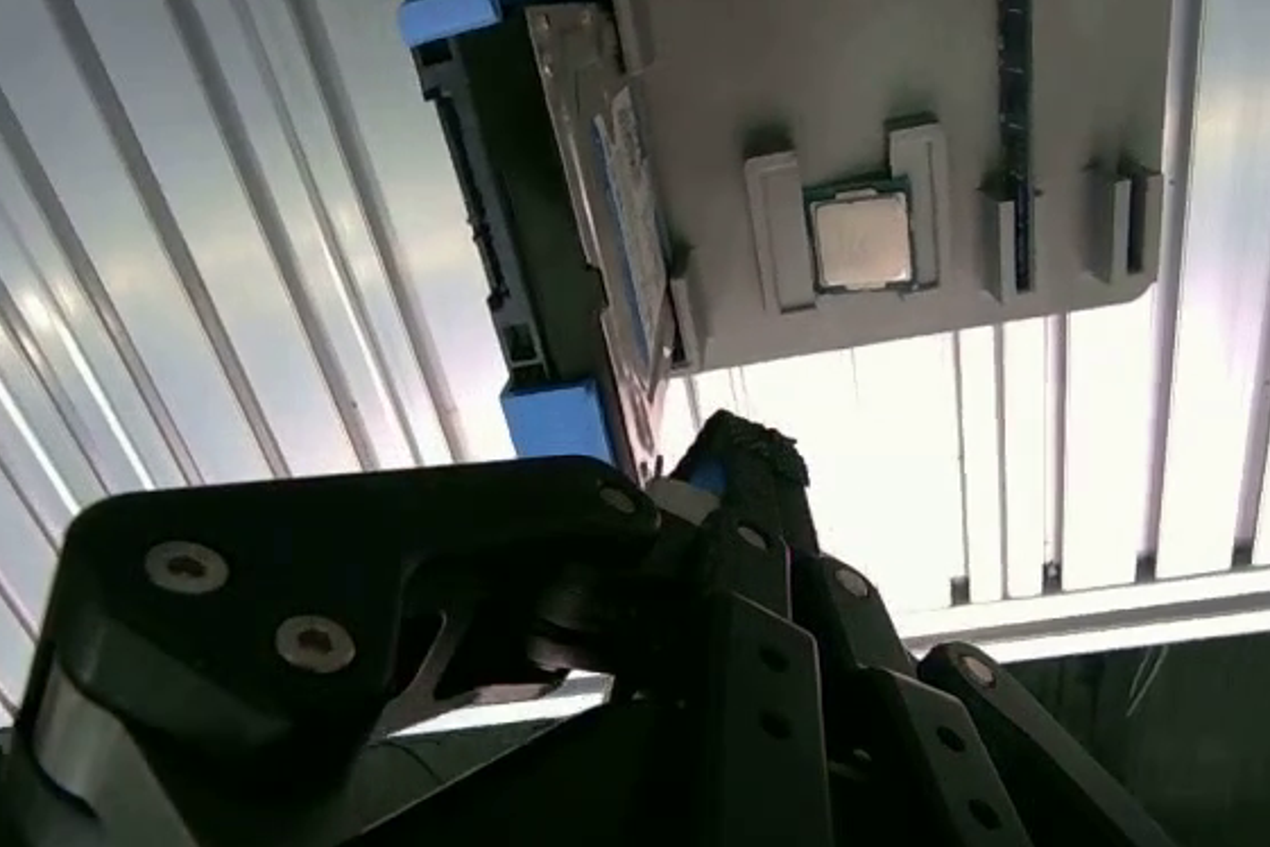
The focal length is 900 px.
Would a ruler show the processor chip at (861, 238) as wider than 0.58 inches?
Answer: yes
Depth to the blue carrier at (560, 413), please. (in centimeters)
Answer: roughly 18.8 centimeters
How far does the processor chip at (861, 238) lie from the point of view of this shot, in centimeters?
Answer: roughly 30.6 centimeters
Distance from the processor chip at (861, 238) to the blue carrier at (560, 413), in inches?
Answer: roughly 6.5 inches
